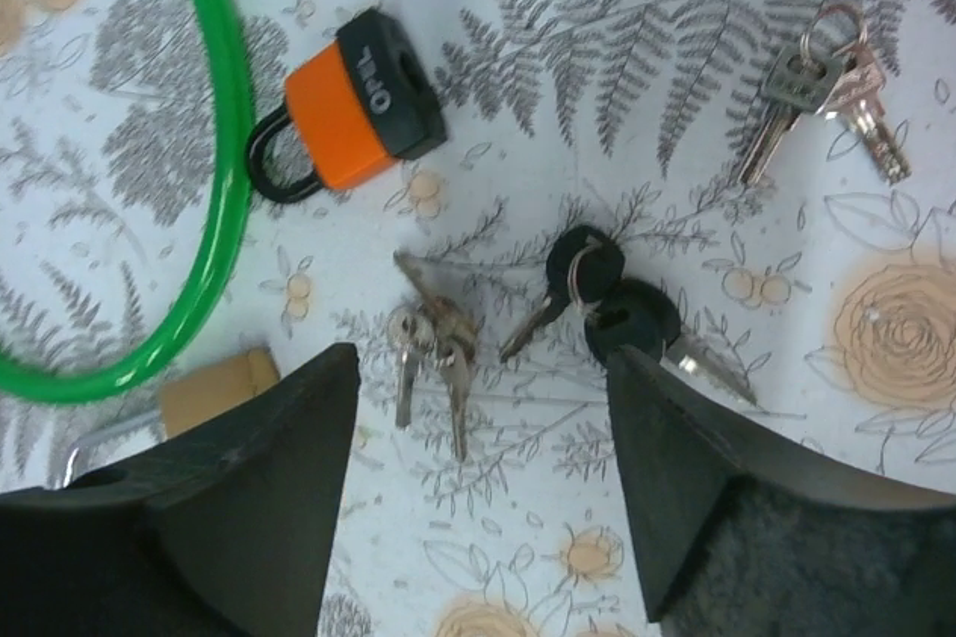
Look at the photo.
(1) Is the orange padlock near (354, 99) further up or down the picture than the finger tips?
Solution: The orange padlock near (354, 99) is further up in the picture.
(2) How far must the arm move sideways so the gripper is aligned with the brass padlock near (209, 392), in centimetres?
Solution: Approximately 9.8 cm to the left.
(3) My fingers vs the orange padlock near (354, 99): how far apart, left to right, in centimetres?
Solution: Close to 4.0 cm to the left.
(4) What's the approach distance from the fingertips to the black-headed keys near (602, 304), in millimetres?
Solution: The black-headed keys near (602, 304) is 38 mm ahead.
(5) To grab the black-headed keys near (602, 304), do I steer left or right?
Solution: Right, judging by the image.
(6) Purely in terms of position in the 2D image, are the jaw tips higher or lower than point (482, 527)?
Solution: The jaw tips are higher in the 2D image.
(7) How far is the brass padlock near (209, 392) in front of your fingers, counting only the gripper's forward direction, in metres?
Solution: 0.038 m along the approach axis.
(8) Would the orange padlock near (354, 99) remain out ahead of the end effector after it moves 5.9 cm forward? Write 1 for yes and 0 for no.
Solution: 1
